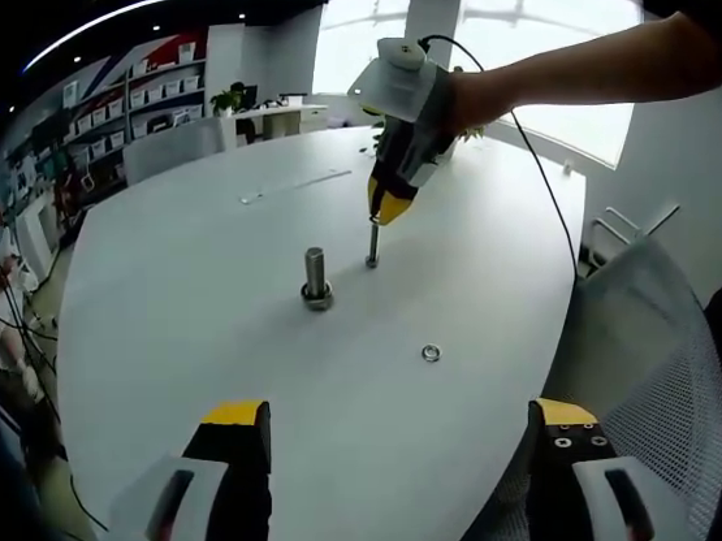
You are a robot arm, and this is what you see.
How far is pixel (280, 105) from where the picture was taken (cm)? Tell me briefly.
Pixel (280, 105) has a depth from the camera of 316.5 centimeters.
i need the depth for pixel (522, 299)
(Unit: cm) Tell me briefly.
From the viewpoint of this photo, pixel (522, 299) is 31.9 centimeters away.
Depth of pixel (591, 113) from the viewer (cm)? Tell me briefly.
The camera is separated from pixel (591, 113) by 141.2 centimeters.
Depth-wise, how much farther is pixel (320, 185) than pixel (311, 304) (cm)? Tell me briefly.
The range offset of pixel (320, 185) beyond pixel (311, 304) is 31.0 centimeters.
